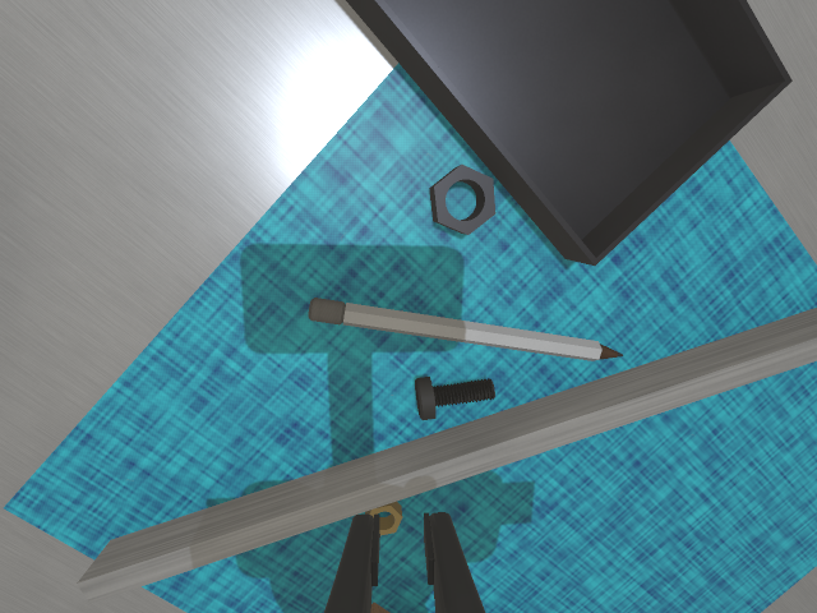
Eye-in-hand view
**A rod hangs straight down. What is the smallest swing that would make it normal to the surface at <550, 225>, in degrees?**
90

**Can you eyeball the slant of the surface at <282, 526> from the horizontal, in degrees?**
0

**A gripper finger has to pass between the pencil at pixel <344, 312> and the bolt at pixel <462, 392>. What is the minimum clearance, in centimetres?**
1.2

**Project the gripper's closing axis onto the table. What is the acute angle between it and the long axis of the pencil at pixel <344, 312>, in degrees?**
11

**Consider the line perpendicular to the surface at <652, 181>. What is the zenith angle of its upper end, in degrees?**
89

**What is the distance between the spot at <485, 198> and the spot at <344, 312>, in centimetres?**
6.0

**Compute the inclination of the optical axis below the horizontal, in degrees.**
75

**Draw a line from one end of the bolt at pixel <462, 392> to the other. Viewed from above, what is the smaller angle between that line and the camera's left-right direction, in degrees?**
6

